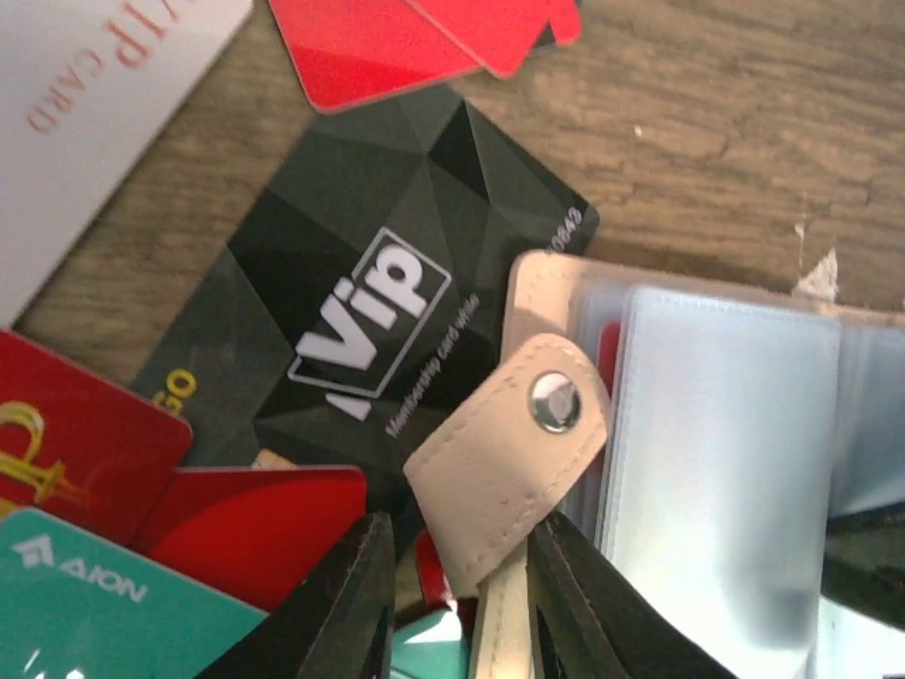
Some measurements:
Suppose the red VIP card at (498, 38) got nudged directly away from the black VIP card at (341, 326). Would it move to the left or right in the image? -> right
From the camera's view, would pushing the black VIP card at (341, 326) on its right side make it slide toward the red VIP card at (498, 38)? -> no
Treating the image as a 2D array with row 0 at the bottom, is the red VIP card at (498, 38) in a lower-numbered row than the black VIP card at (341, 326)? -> no
